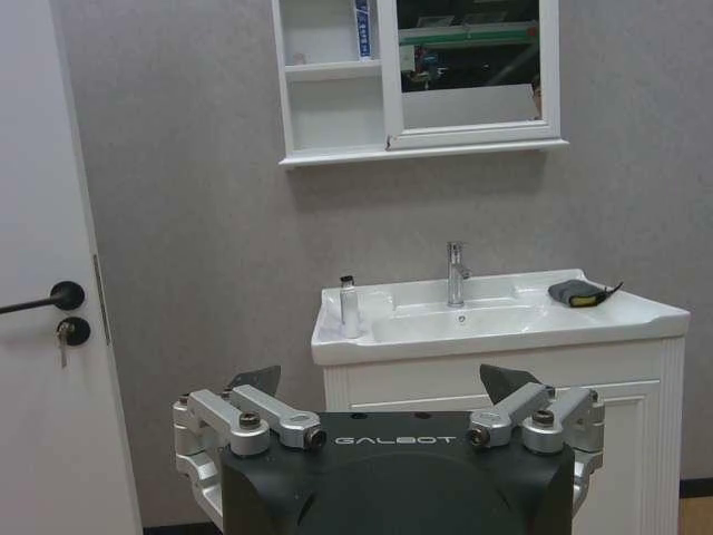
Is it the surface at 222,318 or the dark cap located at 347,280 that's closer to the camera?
dark cap located at 347,280
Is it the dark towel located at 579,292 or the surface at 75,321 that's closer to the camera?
surface at 75,321
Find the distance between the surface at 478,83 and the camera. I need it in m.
1.190
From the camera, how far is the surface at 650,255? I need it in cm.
136.0
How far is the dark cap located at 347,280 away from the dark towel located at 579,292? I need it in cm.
63.4
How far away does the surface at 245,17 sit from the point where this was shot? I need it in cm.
121.9
